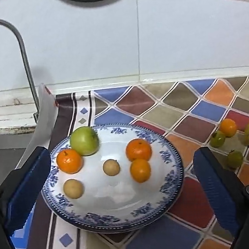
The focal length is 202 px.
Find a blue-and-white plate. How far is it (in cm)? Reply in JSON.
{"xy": [170, 186], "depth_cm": 25.5}
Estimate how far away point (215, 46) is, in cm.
45.9
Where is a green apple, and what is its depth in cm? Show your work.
Location: (84, 141)
Edge pixels: (69, 141), (99, 141)
Size in pixels = 99 − 69 = 30 px
Actual size ≈ 5.0 cm
Depth = focal length × actual size / size in pixels = 202 × 5.0 / 30 = 33.7 cm
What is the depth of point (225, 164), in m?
0.29
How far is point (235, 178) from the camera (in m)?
0.08
